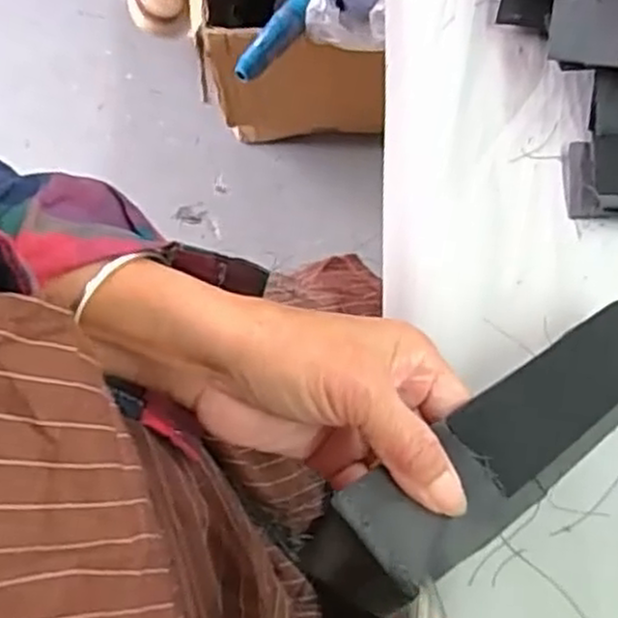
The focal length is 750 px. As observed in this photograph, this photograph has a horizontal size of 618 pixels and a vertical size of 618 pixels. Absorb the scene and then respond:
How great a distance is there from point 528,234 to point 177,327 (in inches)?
8.91

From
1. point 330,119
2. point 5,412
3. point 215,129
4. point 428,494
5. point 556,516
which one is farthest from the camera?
point 215,129

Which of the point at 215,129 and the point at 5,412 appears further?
the point at 215,129

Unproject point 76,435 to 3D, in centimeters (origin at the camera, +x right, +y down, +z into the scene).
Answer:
(-6.6, 3.7, 22.4)

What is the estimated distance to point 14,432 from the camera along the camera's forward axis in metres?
0.207

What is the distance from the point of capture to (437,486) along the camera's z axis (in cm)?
26.4

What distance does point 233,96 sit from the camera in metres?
1.124

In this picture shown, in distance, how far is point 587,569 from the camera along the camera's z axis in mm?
357

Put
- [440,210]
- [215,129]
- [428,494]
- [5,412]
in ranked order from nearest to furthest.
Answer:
[5,412], [428,494], [440,210], [215,129]

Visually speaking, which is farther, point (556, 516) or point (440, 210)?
point (440, 210)

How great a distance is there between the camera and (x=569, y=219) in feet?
1.368

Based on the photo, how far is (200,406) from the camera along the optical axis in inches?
11.28

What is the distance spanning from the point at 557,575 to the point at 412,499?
140 mm

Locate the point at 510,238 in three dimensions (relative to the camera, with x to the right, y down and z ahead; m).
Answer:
(0.115, -0.040, 0.415)

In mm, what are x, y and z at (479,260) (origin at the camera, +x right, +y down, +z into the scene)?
(95, -27, 408)

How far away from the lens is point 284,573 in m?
0.447

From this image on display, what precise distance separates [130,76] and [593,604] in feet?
4.004

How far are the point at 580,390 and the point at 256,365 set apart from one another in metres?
0.145

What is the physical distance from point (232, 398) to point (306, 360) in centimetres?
3.8

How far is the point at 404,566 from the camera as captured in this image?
0.258 m

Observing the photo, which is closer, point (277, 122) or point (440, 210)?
point (440, 210)

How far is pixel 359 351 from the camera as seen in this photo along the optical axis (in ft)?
0.888

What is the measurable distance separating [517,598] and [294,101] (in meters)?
0.904
